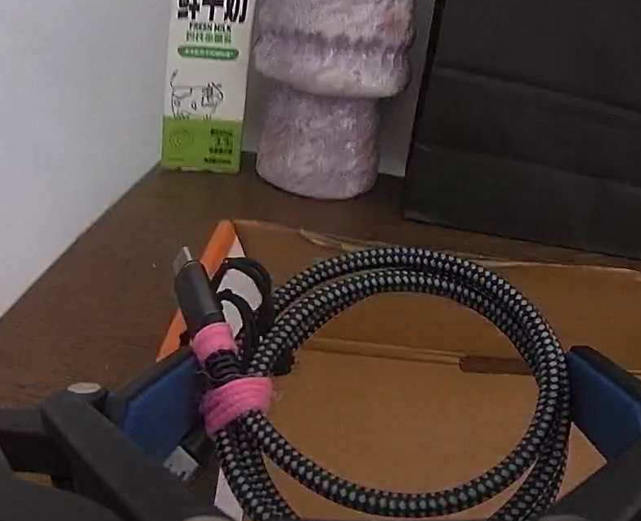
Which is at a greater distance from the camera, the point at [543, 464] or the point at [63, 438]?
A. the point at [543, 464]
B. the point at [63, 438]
A.
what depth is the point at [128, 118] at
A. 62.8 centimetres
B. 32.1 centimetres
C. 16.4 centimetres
A.
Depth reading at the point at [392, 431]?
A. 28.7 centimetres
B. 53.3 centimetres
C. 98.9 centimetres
A.
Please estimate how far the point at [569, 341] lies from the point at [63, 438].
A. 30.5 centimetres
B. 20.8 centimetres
A.
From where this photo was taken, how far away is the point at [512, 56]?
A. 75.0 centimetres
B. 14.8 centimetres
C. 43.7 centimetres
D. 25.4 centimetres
C.
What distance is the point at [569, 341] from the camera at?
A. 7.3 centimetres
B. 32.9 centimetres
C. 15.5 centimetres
B.
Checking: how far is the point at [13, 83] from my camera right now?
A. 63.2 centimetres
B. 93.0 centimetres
A.
